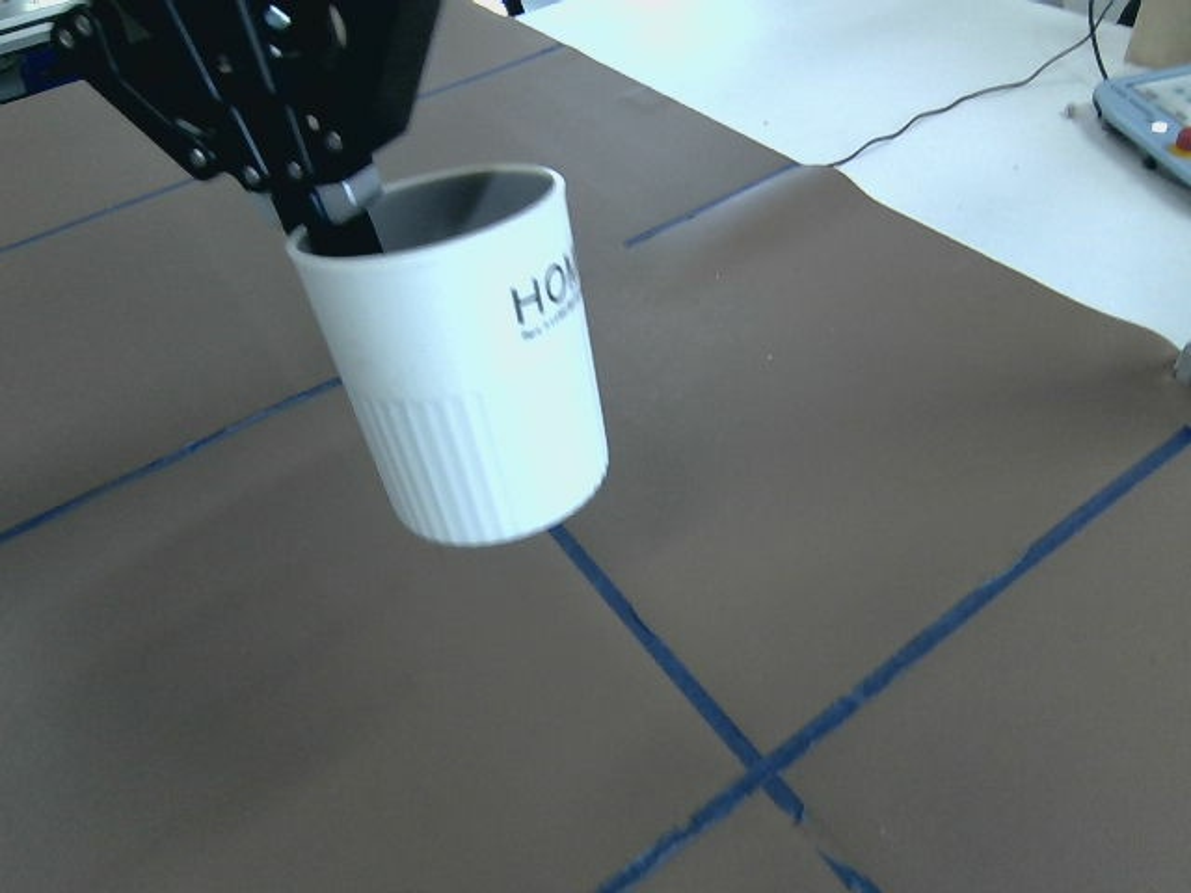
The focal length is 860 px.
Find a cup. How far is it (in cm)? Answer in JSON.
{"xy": [456, 326], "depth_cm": 25.0}
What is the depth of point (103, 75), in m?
0.262
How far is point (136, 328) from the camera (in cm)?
70.3
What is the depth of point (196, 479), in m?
0.574
